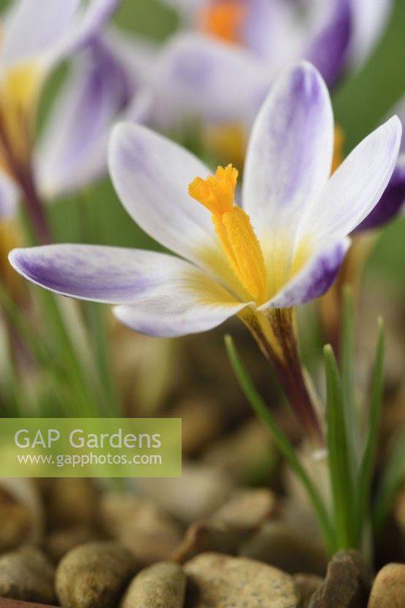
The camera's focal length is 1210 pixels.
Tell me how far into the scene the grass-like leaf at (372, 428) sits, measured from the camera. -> Approx. 7.0 in
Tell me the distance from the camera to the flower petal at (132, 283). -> Approx. 6.4 in
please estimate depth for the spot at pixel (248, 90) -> Approx. 9.2 in
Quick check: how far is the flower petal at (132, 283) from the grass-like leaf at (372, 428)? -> Approx. 1.7 in
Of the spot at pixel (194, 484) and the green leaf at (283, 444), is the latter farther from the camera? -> No
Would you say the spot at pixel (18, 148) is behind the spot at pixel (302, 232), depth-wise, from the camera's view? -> Yes
